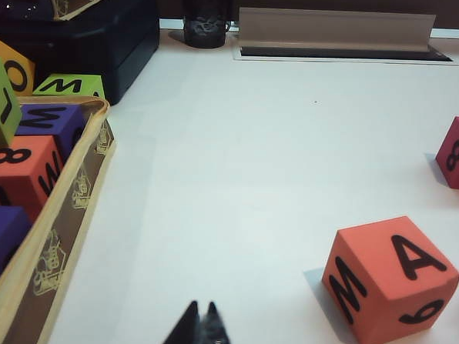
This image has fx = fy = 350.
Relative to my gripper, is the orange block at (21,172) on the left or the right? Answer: Left.
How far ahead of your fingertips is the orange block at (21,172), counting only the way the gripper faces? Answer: 144 millimeters.
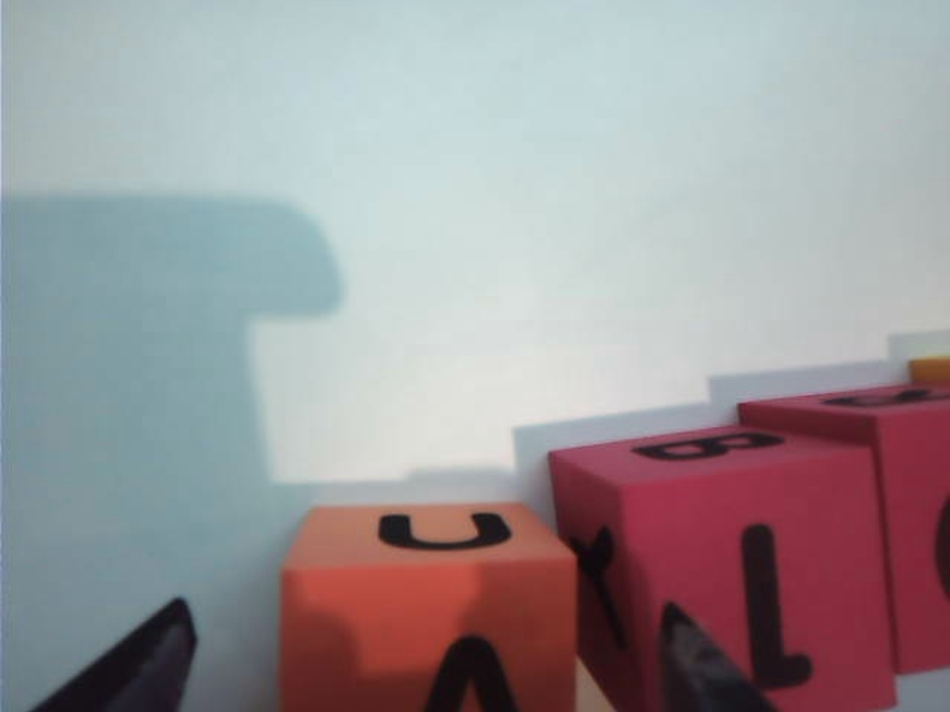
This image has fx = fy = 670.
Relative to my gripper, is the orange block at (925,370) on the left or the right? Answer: Right.
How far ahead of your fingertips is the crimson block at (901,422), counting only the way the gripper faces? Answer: 41 millimeters.
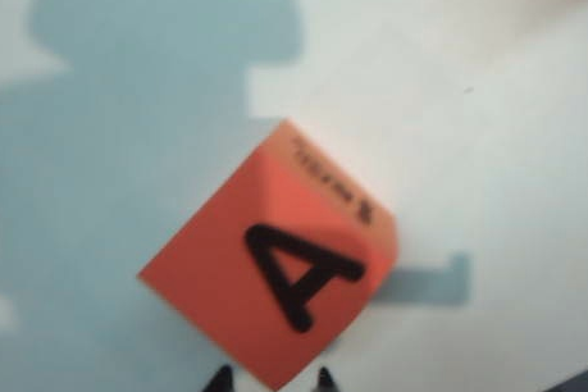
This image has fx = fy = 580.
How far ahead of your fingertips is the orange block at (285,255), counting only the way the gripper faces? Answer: 58 millimeters.
